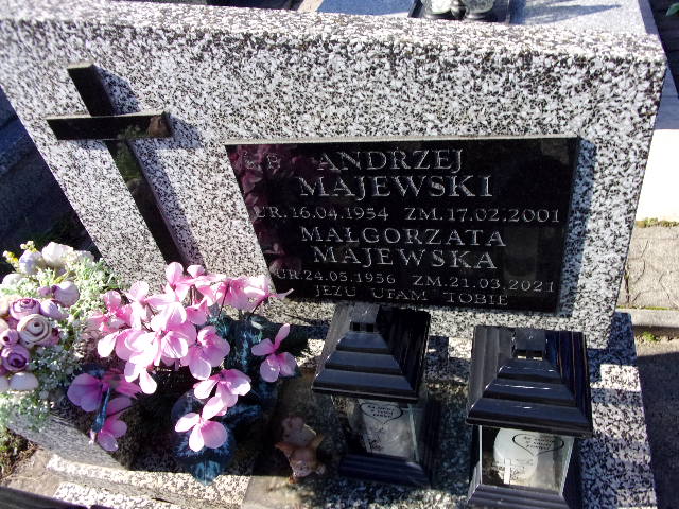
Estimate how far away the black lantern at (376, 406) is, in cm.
81.2
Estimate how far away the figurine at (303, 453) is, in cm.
87.8
